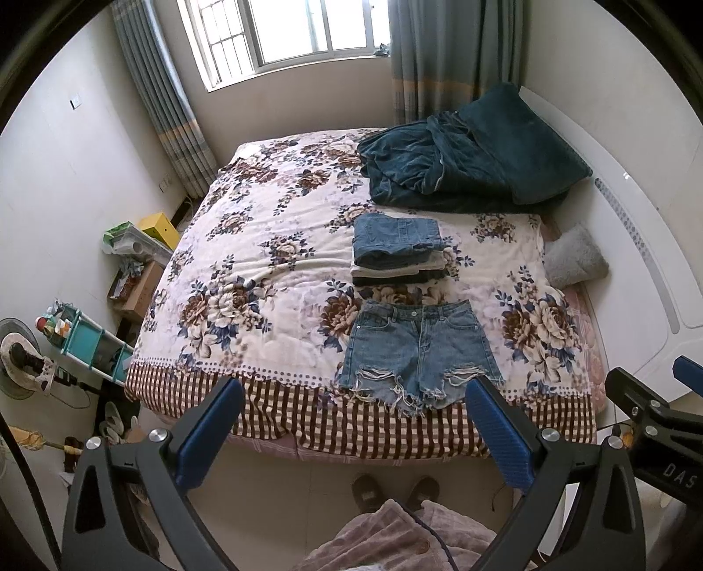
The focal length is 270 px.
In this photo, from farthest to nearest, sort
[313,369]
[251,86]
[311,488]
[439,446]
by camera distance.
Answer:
[251,86], [311,488], [313,369], [439,446]

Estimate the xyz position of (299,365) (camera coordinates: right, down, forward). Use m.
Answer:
(-0.152, 0.196, 0.760)

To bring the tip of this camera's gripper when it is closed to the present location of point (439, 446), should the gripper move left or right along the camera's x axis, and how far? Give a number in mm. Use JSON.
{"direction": "right", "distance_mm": 230}

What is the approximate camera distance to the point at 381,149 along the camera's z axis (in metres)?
1.159

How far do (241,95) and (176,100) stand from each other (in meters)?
0.534

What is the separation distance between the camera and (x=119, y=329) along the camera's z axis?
1.334 metres

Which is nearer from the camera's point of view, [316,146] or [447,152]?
[447,152]

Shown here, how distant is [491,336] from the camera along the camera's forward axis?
0.748 m

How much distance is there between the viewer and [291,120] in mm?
1635

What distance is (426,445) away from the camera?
0.610 metres

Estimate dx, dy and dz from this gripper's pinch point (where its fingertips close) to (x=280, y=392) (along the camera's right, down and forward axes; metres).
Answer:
(-0.200, 0.233, 0.583)

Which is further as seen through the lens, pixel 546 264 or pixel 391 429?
pixel 546 264

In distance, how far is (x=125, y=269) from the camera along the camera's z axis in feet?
4.488

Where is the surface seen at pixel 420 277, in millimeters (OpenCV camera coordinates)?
(230, -68, 883)

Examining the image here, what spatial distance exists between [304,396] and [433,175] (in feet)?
3.035

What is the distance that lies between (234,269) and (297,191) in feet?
1.614

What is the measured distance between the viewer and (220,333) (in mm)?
838

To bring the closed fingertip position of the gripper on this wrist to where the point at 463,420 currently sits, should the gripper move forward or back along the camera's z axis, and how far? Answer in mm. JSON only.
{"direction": "forward", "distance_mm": 500}

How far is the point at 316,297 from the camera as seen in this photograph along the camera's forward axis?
2.888ft

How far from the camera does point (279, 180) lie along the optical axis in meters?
1.274

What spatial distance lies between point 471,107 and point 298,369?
4.717 feet

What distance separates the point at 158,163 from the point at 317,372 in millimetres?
2266

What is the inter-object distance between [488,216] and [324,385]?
929 mm

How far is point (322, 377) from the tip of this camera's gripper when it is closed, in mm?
640

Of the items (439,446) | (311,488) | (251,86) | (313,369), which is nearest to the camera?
(439,446)

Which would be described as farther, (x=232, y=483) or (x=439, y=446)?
(x=232, y=483)

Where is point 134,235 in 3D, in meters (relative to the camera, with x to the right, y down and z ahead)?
(-1.374, -0.394, 1.264)
